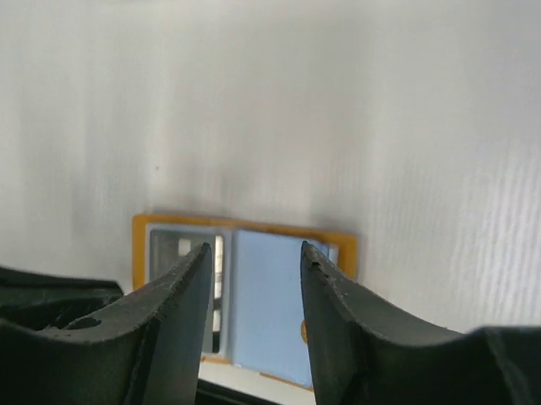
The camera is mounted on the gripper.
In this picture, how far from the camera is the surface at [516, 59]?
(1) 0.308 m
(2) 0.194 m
(2)
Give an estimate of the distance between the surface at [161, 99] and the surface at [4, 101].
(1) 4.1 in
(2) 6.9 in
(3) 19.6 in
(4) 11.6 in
(2)
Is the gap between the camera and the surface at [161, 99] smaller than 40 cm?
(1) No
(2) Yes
(2)
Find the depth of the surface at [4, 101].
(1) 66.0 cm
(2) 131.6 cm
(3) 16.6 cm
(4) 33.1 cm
(4)
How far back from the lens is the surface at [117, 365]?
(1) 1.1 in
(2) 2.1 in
(2)
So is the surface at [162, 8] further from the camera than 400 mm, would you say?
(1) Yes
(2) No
(2)
